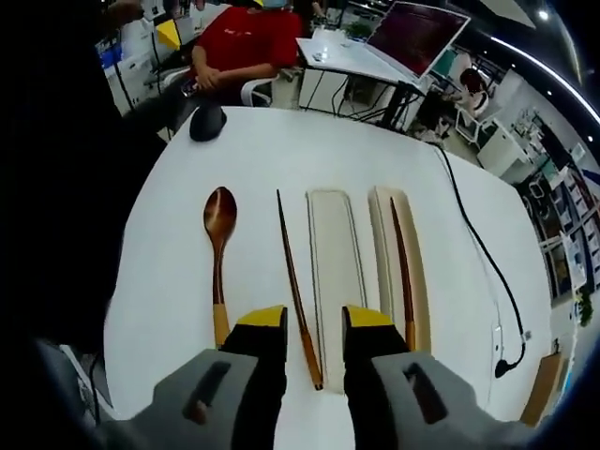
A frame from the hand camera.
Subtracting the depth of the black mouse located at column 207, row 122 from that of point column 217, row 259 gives -3.3 in.
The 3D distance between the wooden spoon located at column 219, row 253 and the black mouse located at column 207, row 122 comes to 8.8 in.
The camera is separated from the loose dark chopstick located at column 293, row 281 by 7.6 in.
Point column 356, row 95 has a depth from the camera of 80.7 in.
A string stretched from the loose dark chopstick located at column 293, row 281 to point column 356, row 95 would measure 98.6 in.
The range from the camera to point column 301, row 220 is 9.2 in.
